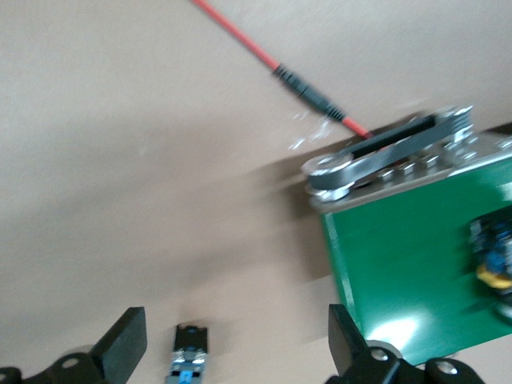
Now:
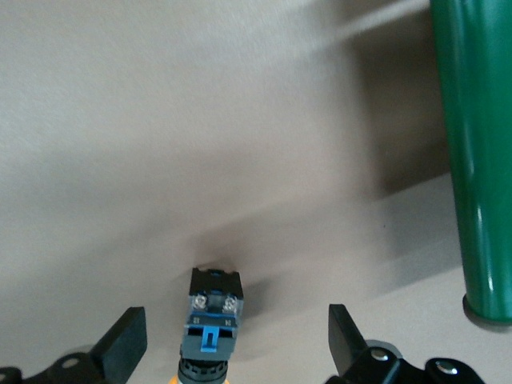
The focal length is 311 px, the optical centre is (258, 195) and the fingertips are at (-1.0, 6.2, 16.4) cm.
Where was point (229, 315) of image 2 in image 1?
[199, 364]
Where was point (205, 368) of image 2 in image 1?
out of view
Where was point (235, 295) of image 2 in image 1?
[203, 349]
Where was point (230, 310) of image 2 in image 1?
[200, 361]
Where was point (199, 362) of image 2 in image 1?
out of view
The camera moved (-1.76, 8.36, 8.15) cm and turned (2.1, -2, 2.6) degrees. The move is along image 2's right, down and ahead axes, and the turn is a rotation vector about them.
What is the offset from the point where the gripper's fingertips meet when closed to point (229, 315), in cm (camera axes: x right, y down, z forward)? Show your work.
In image 1: (199, 364)
Lens distortion: small
With the camera's turn undone = (199, 364) rotated by (-2.1, 2, -2.6) degrees = (217, 380)
Shift in y = 380 - 315 = 65 px
Pixels from centre = 380 - 195 = 185 px
Depth = (focal length · move down - pixels from centre · move ahead) / shift = (311 · 8.36 - 185 · 8.15) / 65 = (2599.96 - 1507.75) / 65 = 1092.21 / 65 = 16.8 cm
Right of the camera = (x - centre x) · depth / focal length = (229 - 258) · 16.8 / 311 = -1.6 cm
Down from the camera = (y - centre y) · depth / focal length = (315 - 195) · 16.8 / 311 = 6.5 cm
From the fingertips = (right, down, depth) - fingertips = (-1.6, 6.5, 16.8) - (-1.0, 6.2, 16.4) = (-0.6, 0.3, 0.4) cm
If I closed now, would that point be between the fingertips? yes
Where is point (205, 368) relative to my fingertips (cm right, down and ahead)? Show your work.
In image 1: out of view, so can't triangulate
Depth ≈ 17.3 cm
Right of the camera = (x - centre x) · depth / focal length = (205 - 258) · 17.3 / 311 = -2.9 cm
Down from the camera = (y - centre y) · depth / focal length = (368 - 195) · 17.3 / 311 = 9.6 cm
From the fingertips = (right, down, depth) - fingertips = (-2.9, 9.6, 17.3) - (-1.0, 6.2, 16.4) = (-1.9, 3.4, 0.9) cm
If I closed now, would that point be between the fingertips? no
